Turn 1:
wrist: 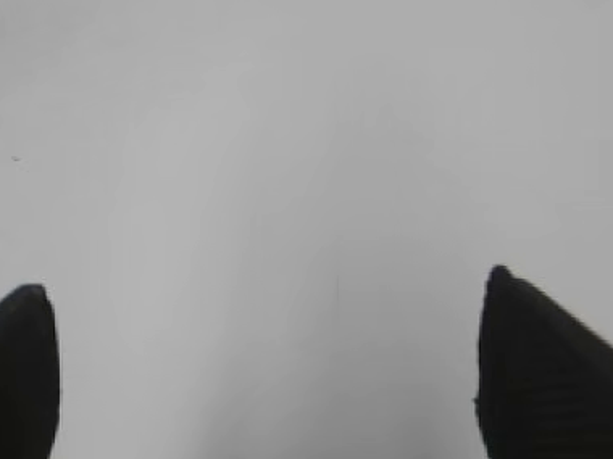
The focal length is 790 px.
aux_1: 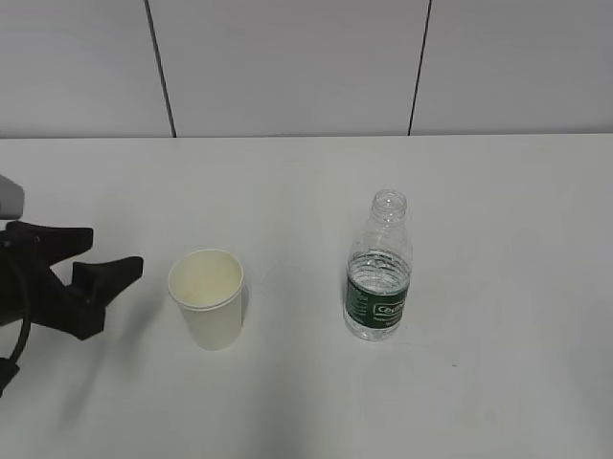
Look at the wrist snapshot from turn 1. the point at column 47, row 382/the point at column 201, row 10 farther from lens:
the point at column 201, row 10
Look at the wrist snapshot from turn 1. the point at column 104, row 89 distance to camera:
16.5 inches
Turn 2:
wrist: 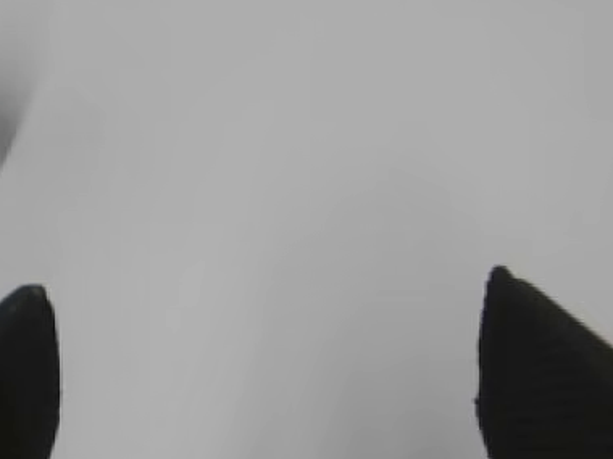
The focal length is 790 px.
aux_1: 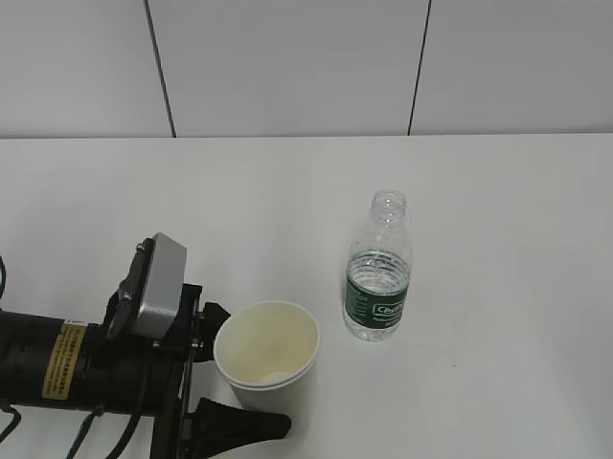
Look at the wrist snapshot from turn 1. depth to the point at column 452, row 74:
17.3 inches
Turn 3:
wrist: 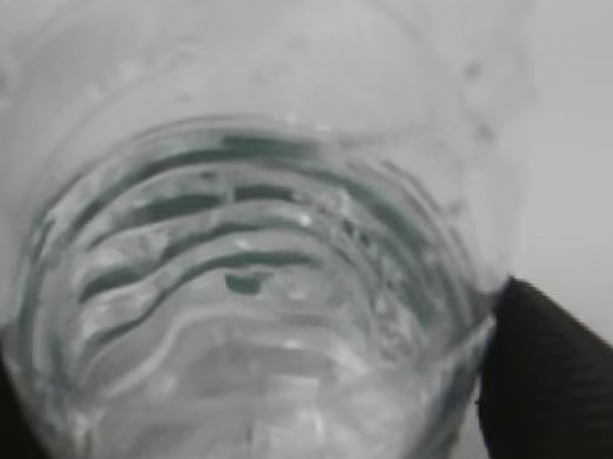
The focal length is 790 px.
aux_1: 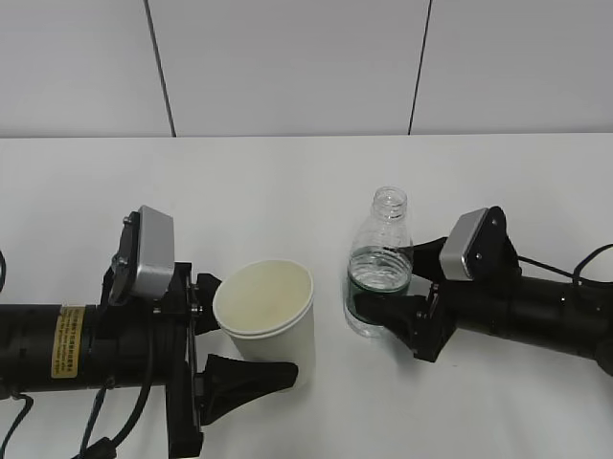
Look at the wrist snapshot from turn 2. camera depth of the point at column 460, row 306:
16.3 inches
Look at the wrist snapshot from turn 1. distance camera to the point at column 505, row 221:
15.4 inches
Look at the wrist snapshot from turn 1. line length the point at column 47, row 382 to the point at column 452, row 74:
14.2 inches
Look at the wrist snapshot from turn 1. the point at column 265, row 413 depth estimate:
13.2 inches
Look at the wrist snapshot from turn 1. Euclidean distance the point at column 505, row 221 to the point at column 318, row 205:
3.6 inches
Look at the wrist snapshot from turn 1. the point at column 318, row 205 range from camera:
15.3 inches
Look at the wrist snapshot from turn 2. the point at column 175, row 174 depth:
18.0 inches
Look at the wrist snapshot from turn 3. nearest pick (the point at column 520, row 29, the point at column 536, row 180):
the point at column 536, row 180
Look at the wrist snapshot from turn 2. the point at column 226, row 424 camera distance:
14.6 inches
